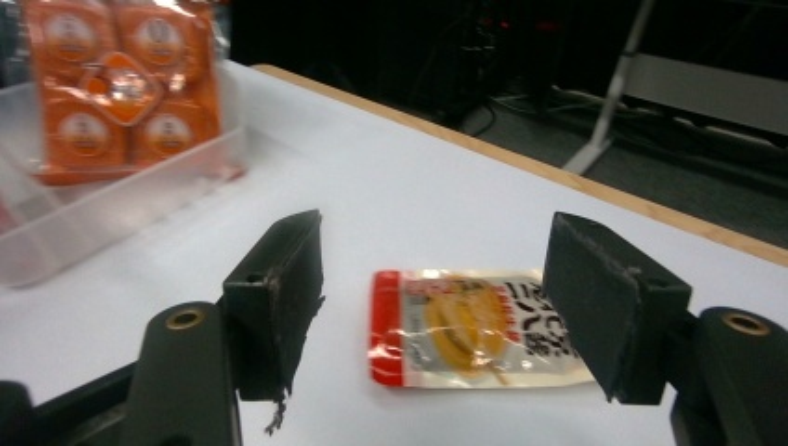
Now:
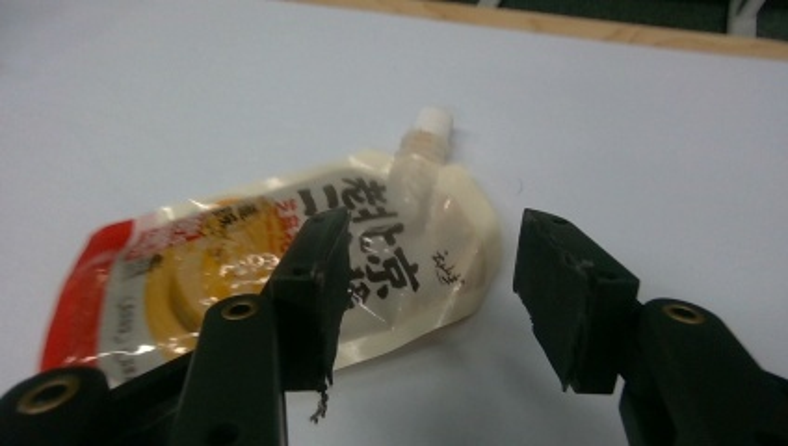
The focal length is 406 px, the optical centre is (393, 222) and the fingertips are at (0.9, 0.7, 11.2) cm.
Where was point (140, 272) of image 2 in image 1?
[419, 303]
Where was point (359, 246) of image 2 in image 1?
[545, 324]
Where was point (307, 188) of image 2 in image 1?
[510, 282]
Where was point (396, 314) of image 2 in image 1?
[565, 368]
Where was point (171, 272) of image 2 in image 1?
[439, 308]
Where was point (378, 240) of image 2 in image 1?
[555, 324]
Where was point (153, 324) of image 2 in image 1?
[432, 333]
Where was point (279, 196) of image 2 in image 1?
[493, 281]
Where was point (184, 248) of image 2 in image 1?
[443, 296]
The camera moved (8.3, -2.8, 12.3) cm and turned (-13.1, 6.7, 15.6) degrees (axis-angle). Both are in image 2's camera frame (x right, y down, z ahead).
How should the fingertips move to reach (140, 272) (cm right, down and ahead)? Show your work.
Same point in image 1: (419, 303)
Lens distortion: small
With the camera's turn undone = (419, 303) rotated by (13.1, -6.7, -15.6) degrees = (380, 207)
Disparity in x = 380 - 140 = 240 px
Pixels from centre = 380 - 393 = -13 px
Depth = (focal length · move right - pixels from centre · move ahead) / disparity = (406 · 8.3 - (-13) · 12.3) / 240 = (3369.8 - (-159.9)) / 240 = 3529.7 / 240 = 14.7 cm
Right of the camera = (x - centre x) · depth / focal length = (140 - 393) · 14.7 / 406 = -9.2 cm
Down from the camera = (y - centre y) · depth / focal length = (272 - 222) · 14.7 / 406 = 1.8 cm
From the fingertips = (right, down, depth) - fingertips = (-9.2, 1.8, 14.7) - (0.9, 0.7, 11.2) = (-10.1, 1.1, 3.5) cm
If I closed now, would that point be between the fingertips? no
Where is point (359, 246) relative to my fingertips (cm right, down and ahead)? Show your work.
Same point in image 1: (545, 324)
Lens distortion: small
With the camera's turn undone = (545, 324) rotated by (13.1, -6.7, -15.6) degrees = (499, 193)
Disparity in x = 499 - 359 = 140 px
Pixels from centre = 499 - 393 = 106 px
Depth = (focal length · move right - pixels from centre · move ahead) / disparity = (406 · 8.3 - 106 · 12.3) / 140 = (3369.8 - 1303.8) / 140 = 2066 / 140 = 14.8 cm
Right of the camera = (x - centre x) · depth / focal length = (359 - 393) · 14.8 / 406 = -1.2 cm
Down from the camera = (y - centre y) · depth / focal length = (246 - 222) · 14.8 / 406 = 0.9 cm
From the fingertips = (right, down, depth) - fingertips = (-1.2, 0.9, 14.8) - (0.9, 0.7, 11.2) = (-2.1, 0.2, 3.6) cm
If I closed now, would that point be between the fingertips? no
